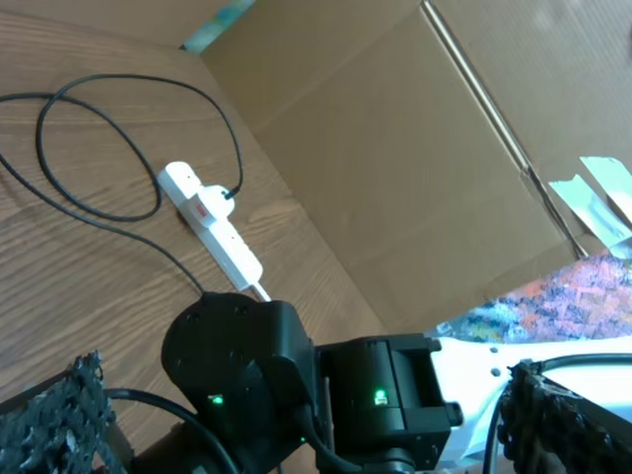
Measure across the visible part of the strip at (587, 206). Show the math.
True size ≈ 16.5 cm
Edges: (564, 180), (620, 241)
Apparent size = √((620 − 564)² + (241 − 180)²) = 83 px
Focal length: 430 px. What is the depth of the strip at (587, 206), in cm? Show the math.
Depth = focal length × true size / apparent size = 430 × 16.5 / 83 = 85.5 cm
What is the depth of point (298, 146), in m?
0.952
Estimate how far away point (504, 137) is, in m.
0.819
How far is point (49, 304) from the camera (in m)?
0.378
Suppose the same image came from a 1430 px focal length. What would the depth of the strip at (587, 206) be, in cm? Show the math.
Depth = focal length × true size / apparent size = 1430 × 16.5 / 83 = 284.3 cm
